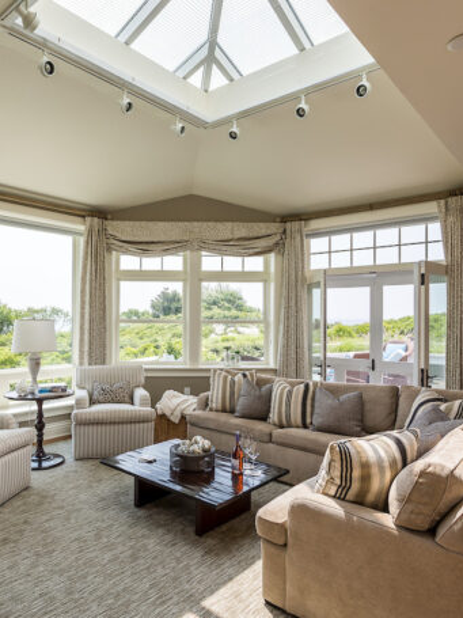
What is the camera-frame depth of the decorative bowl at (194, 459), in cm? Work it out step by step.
Opposite edges: (169, 456), (214, 464)
Actual size across the line of sight ≈ 31.4 cm
Size in the image = √((214 - 169)² + (464 - 456)²) = 46 px
Focal length ≈ 440 px
Distance from the camera = focal length × actual size / size in the image = 440 × 31.4 / 46 = 300.3 cm
